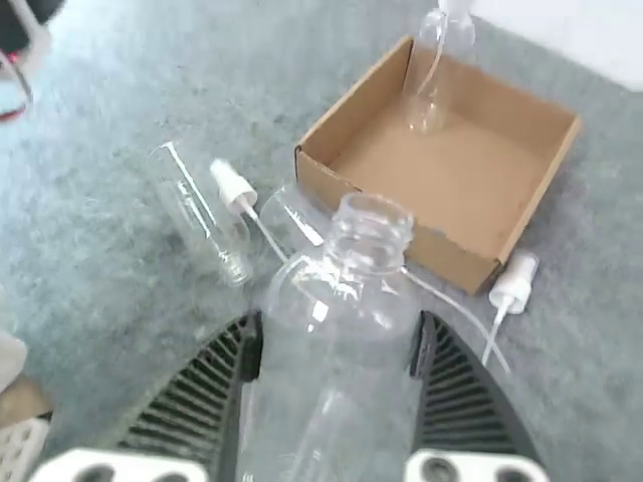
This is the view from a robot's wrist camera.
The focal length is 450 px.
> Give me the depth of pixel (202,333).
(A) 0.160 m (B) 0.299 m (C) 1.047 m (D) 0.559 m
(B)
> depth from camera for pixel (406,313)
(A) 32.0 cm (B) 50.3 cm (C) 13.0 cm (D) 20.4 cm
(C)
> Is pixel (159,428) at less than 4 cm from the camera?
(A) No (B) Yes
(A)
